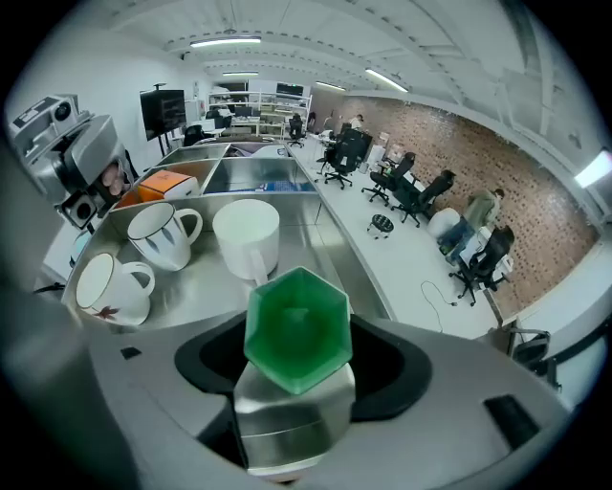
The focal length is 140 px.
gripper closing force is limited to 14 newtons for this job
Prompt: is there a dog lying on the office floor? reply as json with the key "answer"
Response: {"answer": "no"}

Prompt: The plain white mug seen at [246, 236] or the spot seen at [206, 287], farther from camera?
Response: the spot seen at [206, 287]

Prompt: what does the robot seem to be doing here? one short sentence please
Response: it seems to be handling cups and mugs on a metal surface.

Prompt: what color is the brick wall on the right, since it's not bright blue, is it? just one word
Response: brown

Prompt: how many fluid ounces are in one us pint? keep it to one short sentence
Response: there are 16 us fluid ounces in one us pint.

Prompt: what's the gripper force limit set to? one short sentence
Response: the gripper force limit is 14 newtons.

